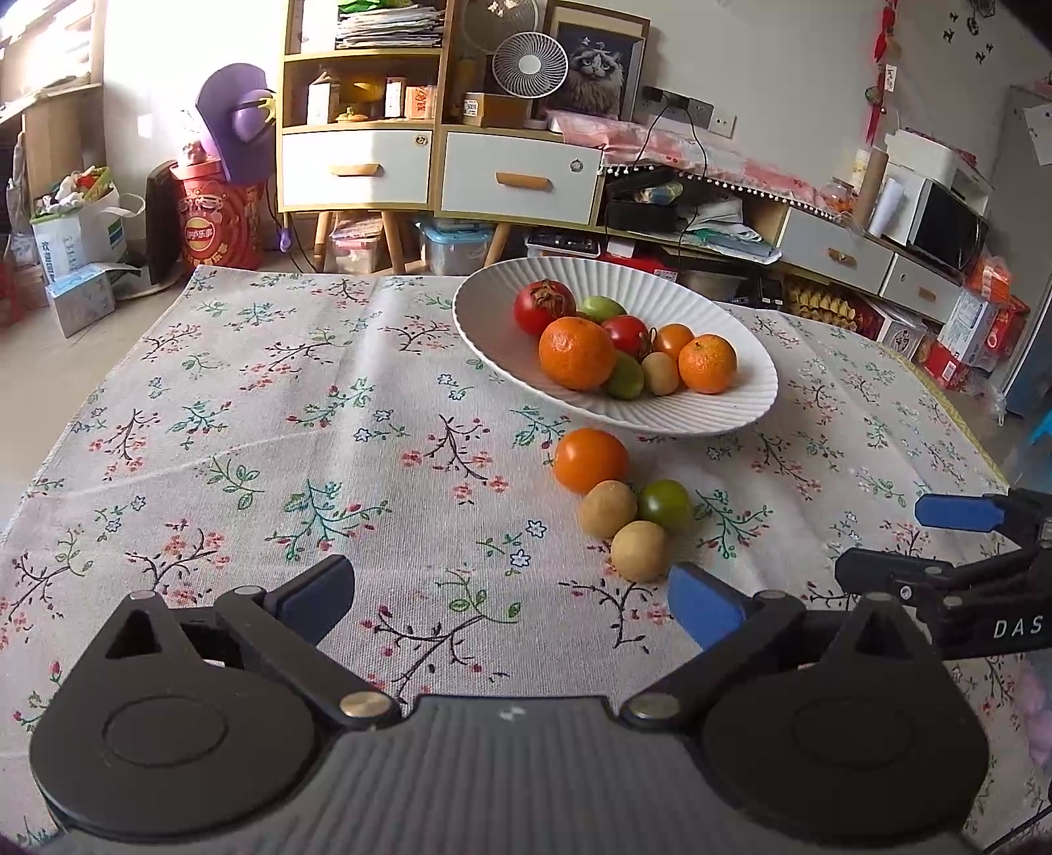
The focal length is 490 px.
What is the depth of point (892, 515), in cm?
24.8
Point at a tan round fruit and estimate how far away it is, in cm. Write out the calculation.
Position in the image: (604, 512)
Edges: (582, 529), (631, 489)
Size in pixels = √((631 − 582)² + (529 − 489)²) = 63 px
Real size ≈ 2.8 cm
Distance = focal length × real size / size in pixels = 490 × 2.8 / 63 = 21.8 cm
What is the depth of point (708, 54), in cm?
97.8
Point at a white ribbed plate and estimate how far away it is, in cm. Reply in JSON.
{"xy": [484, 301], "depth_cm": 30.5}
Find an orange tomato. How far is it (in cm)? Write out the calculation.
Position in the image: (590, 458)
Edges: (552, 472), (624, 446)
Size in pixels = √((624 − 552)² + (472 − 446)²) = 77 px
Real size ≈ 3.6 cm
Distance = focal length × real size / size in pixels = 490 × 3.6 / 77 = 22.9 cm
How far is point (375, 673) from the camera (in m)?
0.160
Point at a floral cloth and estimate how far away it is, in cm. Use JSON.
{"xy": [290, 419], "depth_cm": 25.0}
